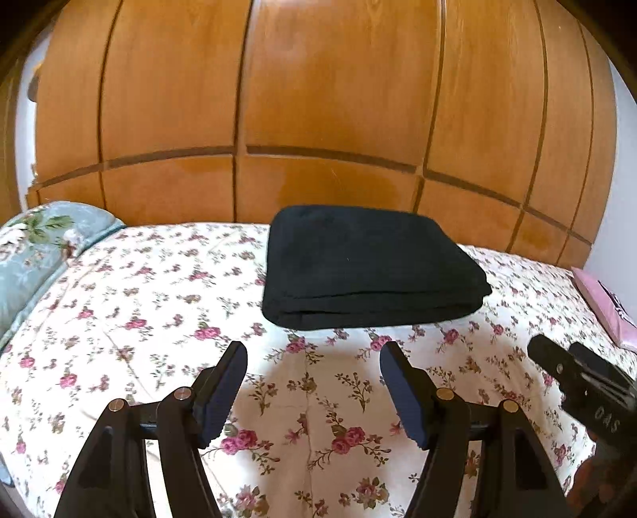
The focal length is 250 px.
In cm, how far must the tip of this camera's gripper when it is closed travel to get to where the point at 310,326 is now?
13.8

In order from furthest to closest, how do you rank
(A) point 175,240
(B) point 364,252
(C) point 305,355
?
(A) point 175,240 → (B) point 364,252 → (C) point 305,355

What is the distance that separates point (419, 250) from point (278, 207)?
0.956 feet

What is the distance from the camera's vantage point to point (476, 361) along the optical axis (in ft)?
0.769

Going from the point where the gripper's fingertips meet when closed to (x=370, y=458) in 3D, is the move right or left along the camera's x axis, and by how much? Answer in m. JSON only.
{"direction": "right", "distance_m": 0.046}

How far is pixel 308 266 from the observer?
0.923 ft

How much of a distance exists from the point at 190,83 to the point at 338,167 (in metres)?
0.346

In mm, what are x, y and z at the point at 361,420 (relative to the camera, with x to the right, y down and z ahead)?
(42, 124, 182)

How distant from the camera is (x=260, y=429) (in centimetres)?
16.7

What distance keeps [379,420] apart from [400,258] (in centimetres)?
19.9

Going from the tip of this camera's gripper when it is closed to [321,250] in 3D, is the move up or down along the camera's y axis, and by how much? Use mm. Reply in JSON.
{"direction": "up", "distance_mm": 67}

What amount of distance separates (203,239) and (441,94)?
1.756ft

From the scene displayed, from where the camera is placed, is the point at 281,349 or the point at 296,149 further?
the point at 296,149

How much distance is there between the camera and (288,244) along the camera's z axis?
12.39 inches

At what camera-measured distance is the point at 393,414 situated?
188 mm

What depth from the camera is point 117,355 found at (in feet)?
0.623

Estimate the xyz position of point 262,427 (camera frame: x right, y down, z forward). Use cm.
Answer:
(-4.1, 12.3, 16.9)

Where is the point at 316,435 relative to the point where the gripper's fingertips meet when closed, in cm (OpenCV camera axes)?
(0.3, 9.4, 3.8)

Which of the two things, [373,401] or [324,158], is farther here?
[324,158]

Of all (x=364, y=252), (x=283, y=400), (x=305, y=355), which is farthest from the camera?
(x=364, y=252)

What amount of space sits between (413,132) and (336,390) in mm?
462

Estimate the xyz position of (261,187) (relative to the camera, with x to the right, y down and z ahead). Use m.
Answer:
(-0.101, -0.175, 0.458)

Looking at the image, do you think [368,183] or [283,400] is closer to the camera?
[283,400]

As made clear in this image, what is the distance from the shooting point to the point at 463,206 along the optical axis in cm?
48.2

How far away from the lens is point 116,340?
204 millimetres

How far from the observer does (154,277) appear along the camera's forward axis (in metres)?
0.297

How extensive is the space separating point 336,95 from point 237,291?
0.376m
